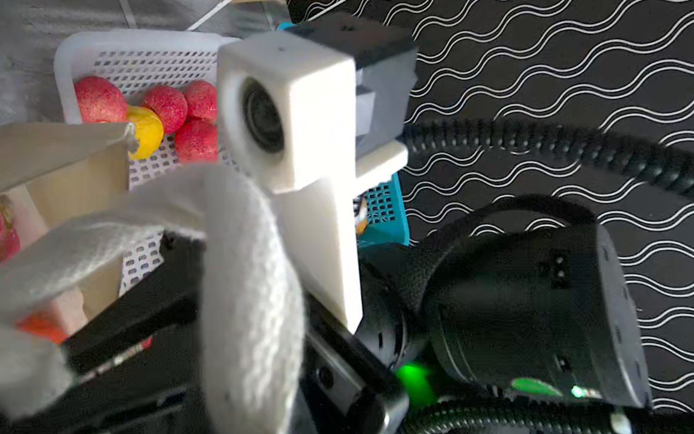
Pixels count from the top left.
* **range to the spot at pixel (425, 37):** 0.691 m
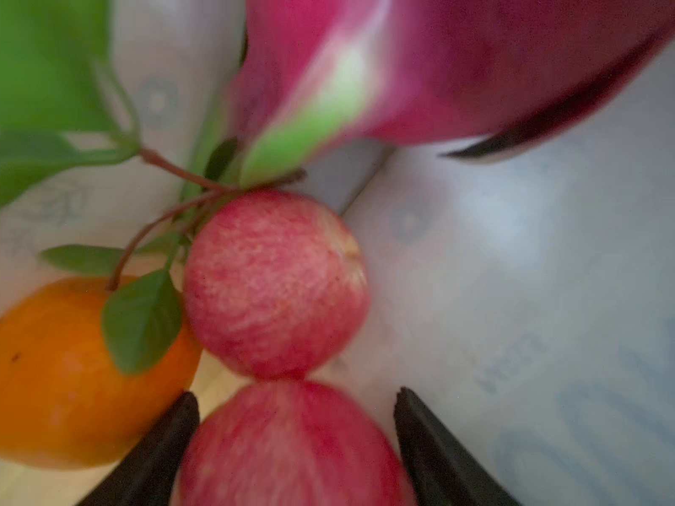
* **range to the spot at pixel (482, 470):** 0.069 m
